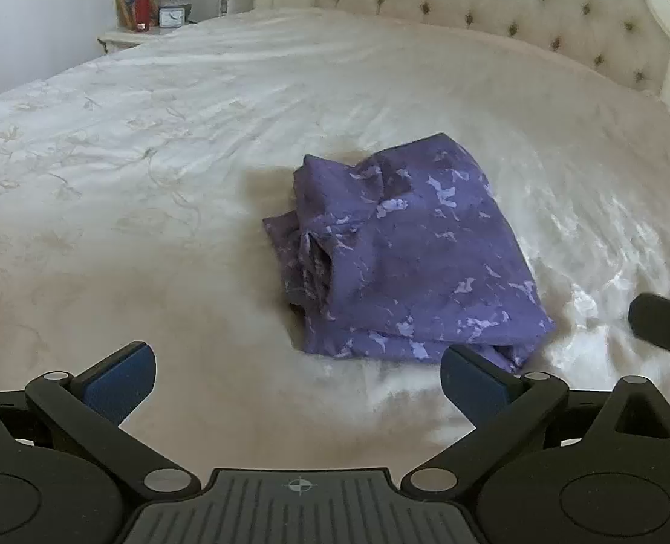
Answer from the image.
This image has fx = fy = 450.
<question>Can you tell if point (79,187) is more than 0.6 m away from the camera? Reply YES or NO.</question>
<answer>NO</answer>
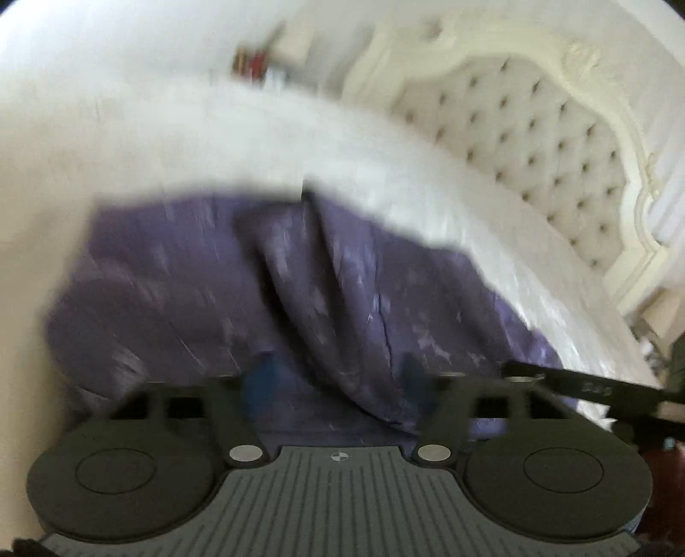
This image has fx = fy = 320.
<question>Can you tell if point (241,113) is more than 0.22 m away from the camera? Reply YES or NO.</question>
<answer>YES</answer>
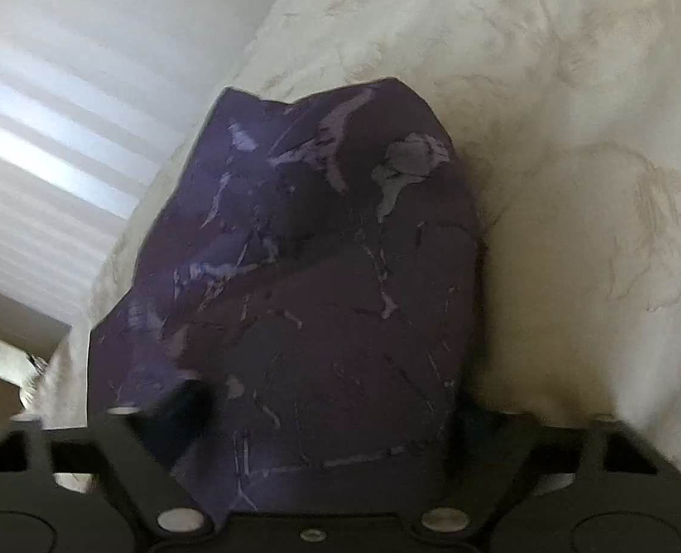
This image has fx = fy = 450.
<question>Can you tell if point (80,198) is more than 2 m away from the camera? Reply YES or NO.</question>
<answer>NO</answer>
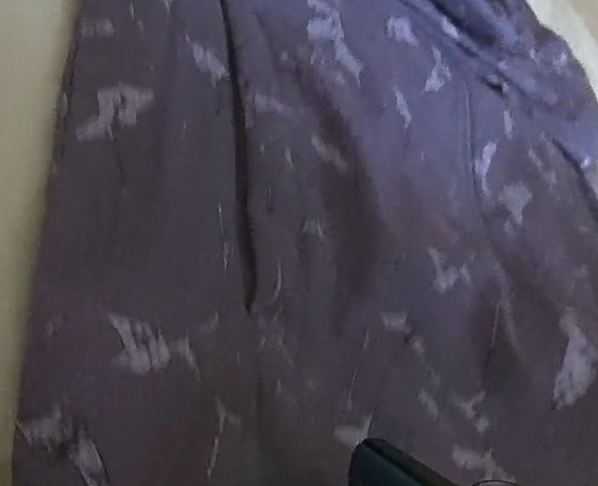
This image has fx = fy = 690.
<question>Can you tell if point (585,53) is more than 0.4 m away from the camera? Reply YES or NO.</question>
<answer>YES</answer>
